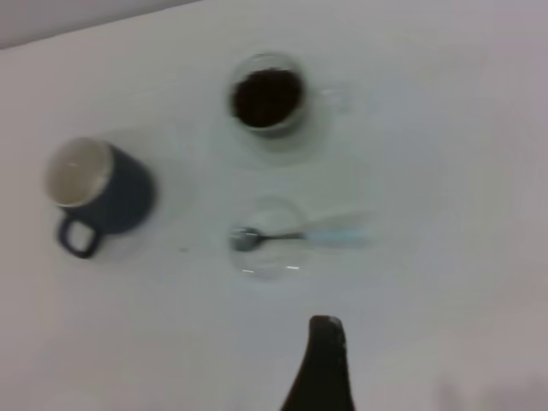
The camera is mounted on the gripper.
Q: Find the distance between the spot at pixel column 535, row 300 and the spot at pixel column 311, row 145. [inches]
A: Around 10.3 inches
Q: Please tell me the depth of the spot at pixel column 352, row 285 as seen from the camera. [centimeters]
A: Around 49.8 centimeters
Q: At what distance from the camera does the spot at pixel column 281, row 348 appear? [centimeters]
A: Around 49.6 centimeters
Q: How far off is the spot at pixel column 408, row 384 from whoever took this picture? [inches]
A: Around 17.9 inches
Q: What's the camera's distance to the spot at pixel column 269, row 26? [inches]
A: Around 25.1 inches
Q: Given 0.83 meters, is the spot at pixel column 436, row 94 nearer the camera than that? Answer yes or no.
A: Yes
